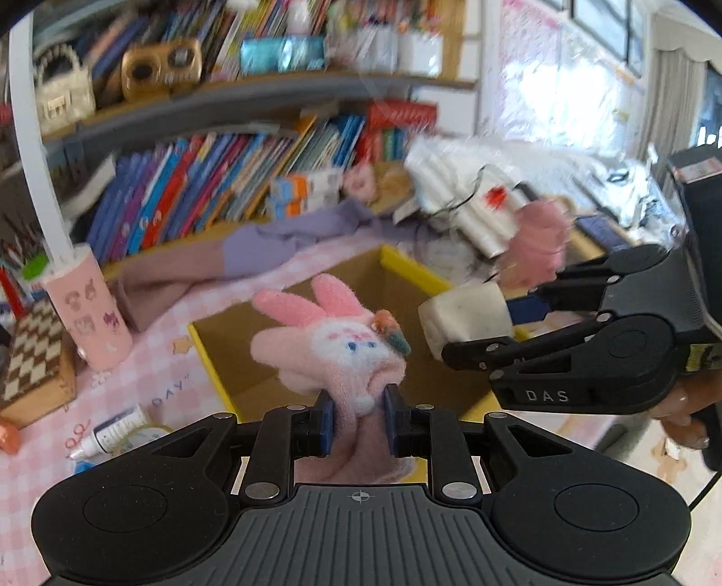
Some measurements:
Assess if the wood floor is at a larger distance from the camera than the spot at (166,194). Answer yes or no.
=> This photo doesn't show any wood floor.
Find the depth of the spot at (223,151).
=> The camera is 54.3 centimetres from the spot at (223,151).
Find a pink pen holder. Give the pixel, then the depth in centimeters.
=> (88,312), 32.1 centimetres
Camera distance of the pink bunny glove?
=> Roughly 14.6 centimetres.
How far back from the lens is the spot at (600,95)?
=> The spot at (600,95) sits about 141.1 centimetres away.
